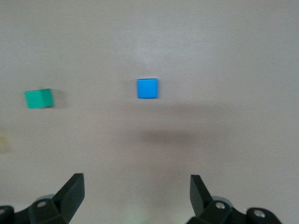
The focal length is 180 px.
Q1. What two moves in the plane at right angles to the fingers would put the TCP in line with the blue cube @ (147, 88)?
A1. Right by 0.2 inches, up by 3.4 inches.

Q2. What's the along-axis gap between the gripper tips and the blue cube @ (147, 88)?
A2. 12.6 inches.

